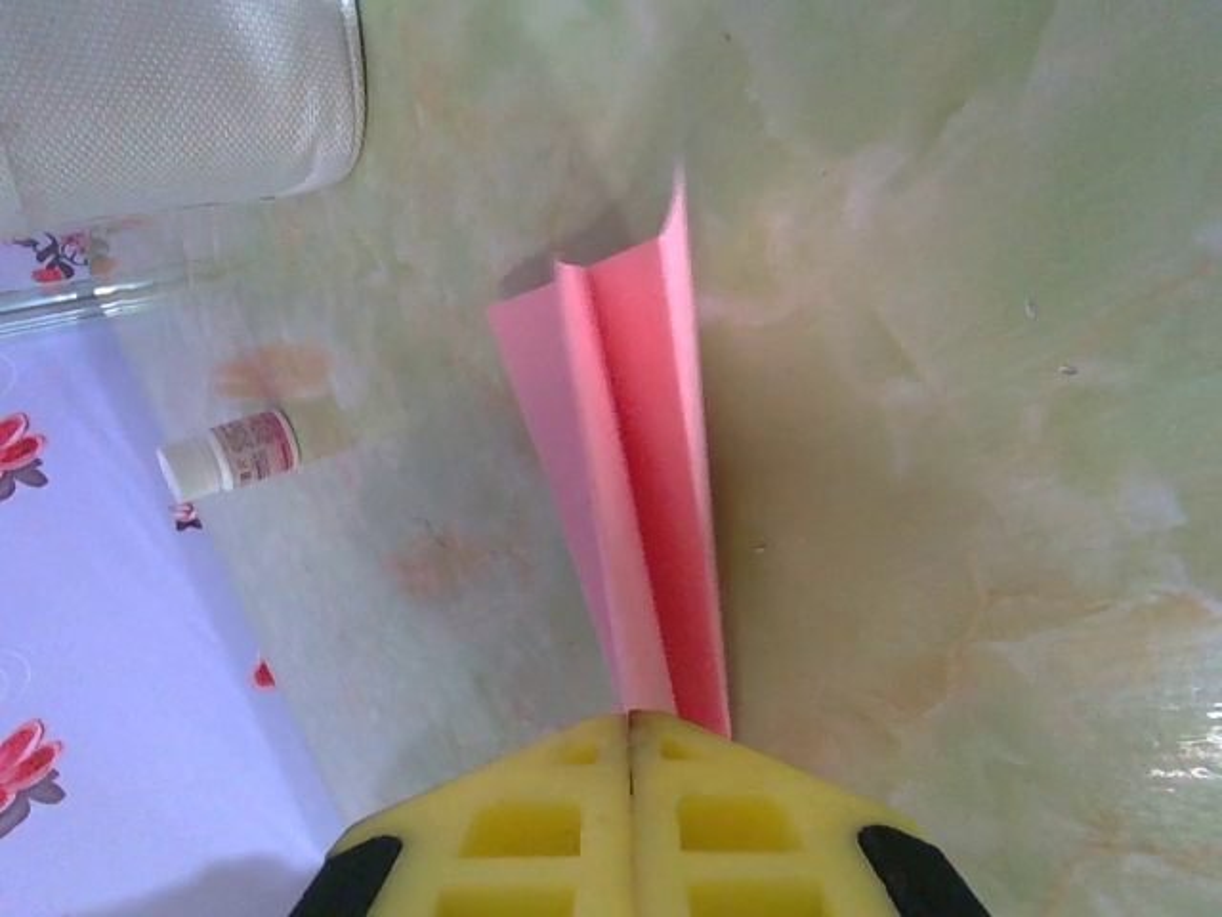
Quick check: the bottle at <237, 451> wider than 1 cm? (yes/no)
yes
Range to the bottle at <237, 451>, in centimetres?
31.5 cm
